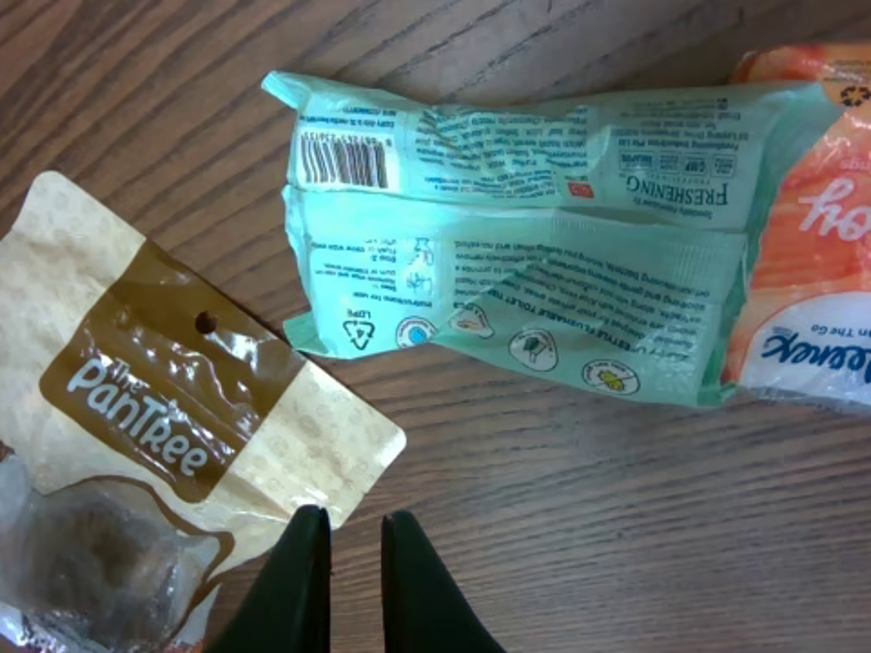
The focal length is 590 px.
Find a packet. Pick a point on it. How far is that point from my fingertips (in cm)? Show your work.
Where the fingertips would meet: at (370, 540), depth ≈ 9.5 cm
Packet: at (846, 327), depth ≈ 12.5 cm
Ahead = object depth - fingertip depth = 12.5 - 9.5 = 3.0 cm
Right of the fingertips ≈ 10.2 cm
Down from the fingertips ≈ -3.4 cm
Distance = sqrt(ahead^2 + right^2 + down^2) = sqrt(3.0^2 + 10.2^2 + (-3.4)^2) = 11.2 cm
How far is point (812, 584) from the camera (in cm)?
17.9
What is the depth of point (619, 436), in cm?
17.8
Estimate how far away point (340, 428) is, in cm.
20.1
